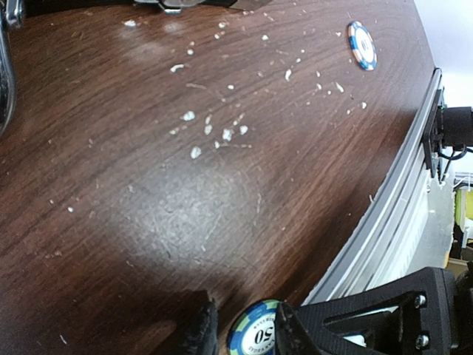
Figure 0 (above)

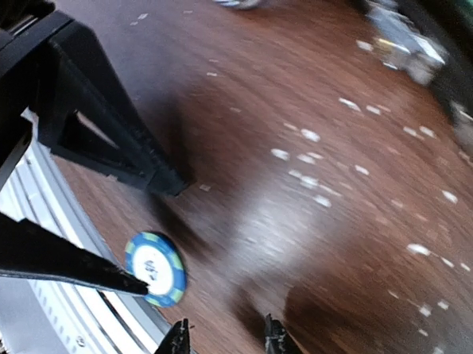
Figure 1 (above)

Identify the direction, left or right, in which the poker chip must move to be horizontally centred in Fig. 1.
right

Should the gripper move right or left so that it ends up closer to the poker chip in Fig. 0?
right

